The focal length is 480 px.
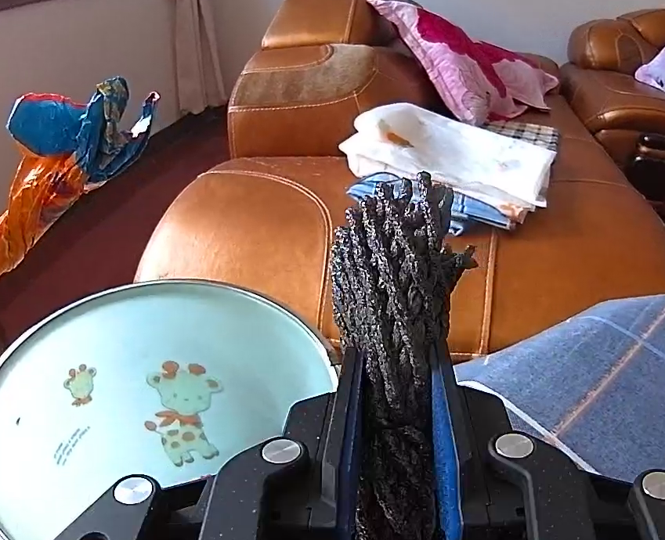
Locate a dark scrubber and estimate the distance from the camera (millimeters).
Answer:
(395,351), 114 millimeters

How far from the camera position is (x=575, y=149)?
1.11 m

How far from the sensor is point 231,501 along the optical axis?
2.66 inches

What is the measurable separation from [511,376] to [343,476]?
16.5cm

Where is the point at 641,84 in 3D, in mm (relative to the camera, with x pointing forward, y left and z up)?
(1519, -1206, 723)

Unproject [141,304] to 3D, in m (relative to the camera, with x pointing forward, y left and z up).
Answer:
(0.315, 0.132, -0.025)

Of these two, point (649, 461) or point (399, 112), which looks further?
point (399, 112)

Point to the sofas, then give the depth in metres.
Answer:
(317, 225), 0.818 metres

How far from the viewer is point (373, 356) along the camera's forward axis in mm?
115

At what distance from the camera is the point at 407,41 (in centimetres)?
121.2

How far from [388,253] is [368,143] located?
75.5 cm

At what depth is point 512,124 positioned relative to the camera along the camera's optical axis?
128.2 cm

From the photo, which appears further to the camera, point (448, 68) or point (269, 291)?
point (448, 68)

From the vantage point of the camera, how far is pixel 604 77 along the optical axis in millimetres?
1620

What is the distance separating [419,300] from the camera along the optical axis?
119 millimetres

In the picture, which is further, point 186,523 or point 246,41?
point 246,41

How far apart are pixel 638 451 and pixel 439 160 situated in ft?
2.50

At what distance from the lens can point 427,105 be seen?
1.21m

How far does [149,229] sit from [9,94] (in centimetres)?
72.8
